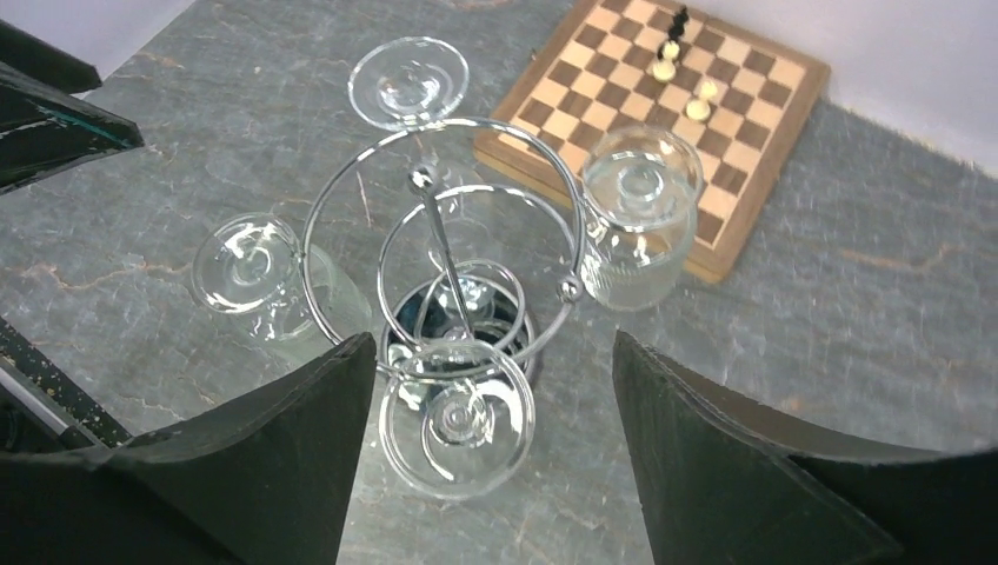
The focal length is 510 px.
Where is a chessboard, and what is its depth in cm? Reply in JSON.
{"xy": [587, 91], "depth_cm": 54.9}
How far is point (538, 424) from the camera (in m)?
0.46
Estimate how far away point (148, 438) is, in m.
0.08
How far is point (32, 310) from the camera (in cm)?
51.1
